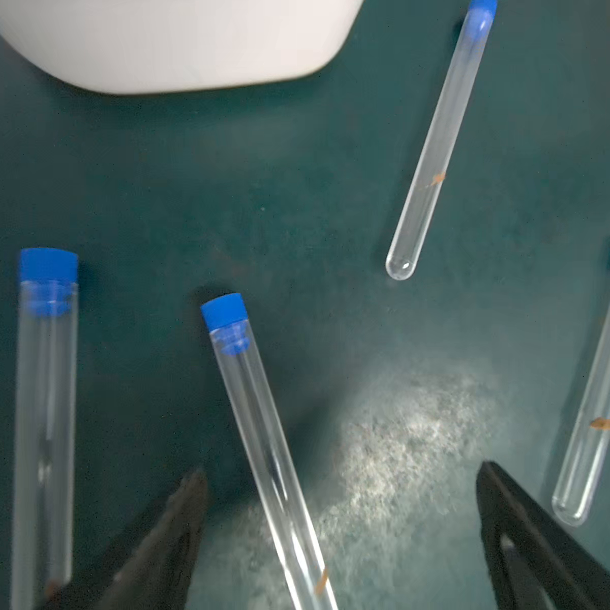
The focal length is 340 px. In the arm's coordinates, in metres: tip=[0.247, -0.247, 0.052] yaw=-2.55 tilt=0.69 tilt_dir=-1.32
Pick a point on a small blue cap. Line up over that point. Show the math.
Small blue cap: at (225, 310)
Where the gripper would land: (309, 446)
Offset right in the picture ≈ -0.035 m
Offset up in the picture ≈ 0.050 m
Picture right, in the arm's axes = (cos(yaw), sin(yaw)) = (cos(-2.55), sin(-2.55)) = (-0.830, -0.558)
Picture up, in the arm's axes = (-sin(yaw), cos(yaw)) = (0.558, -0.830)
Move = offset right × picture right + offset up × picture up = -0.035 × (-0.830, -0.558) + 0.050 × (0.558, -0.830) = (0.057, -0.022) m
Target = tip + move = (0.247, -0.247) + (0.057, -0.022) = (0.304, -0.269) m
Length of the move = √(0.057² + (-0.022)²) = 0.061 m
Lined up before moving (within 0.02 m)? 0.061 ≥ 0.02, so no
